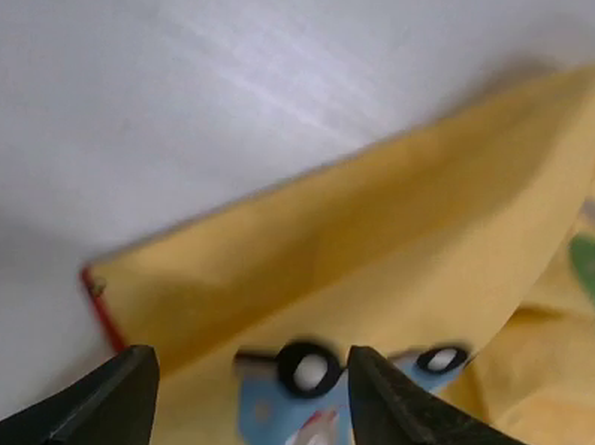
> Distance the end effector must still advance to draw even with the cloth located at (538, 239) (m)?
0.047 metres.
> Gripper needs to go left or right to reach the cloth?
Right.
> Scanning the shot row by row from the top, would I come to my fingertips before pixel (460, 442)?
Yes.
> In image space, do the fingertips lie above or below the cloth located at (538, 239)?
Below.
